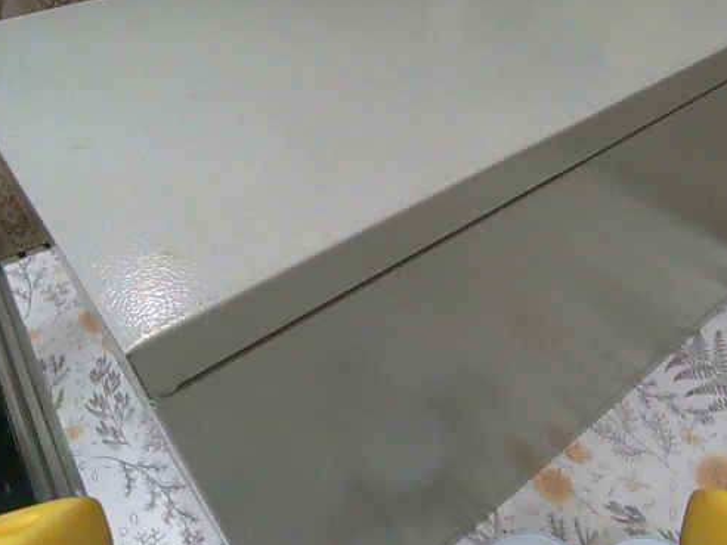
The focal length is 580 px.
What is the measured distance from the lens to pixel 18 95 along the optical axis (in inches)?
8.21

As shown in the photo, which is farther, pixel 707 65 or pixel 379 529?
pixel 379 529

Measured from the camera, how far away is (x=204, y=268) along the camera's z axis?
14.2 centimetres

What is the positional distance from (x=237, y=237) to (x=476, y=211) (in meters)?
0.075

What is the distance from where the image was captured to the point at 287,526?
0.224 meters

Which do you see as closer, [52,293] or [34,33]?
[34,33]

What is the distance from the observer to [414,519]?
32.3 cm

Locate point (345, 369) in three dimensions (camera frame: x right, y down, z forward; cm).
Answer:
(-0.6, 3.1, 18.5)

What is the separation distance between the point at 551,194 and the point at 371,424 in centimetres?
10.9

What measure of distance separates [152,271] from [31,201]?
5.0cm

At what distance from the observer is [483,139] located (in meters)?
0.181

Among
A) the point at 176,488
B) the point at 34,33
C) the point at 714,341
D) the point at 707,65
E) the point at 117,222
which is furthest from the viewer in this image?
the point at 714,341

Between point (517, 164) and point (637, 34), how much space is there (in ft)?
0.351

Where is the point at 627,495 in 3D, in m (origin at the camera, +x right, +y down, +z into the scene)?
(0.214, 0.181, 0.447)

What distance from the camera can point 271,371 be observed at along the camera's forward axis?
0.162m

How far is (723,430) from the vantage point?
1.588ft

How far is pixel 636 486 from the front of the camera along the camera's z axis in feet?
1.483

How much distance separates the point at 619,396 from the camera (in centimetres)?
49.8

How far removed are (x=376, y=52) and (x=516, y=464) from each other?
11.84 inches

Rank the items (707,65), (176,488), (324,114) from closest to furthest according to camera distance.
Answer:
1. (324,114)
2. (707,65)
3. (176,488)

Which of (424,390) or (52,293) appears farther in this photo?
(52,293)

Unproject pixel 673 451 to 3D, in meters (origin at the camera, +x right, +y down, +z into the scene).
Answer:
(0.265, 0.153, 0.472)

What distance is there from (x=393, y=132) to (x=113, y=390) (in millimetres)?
456
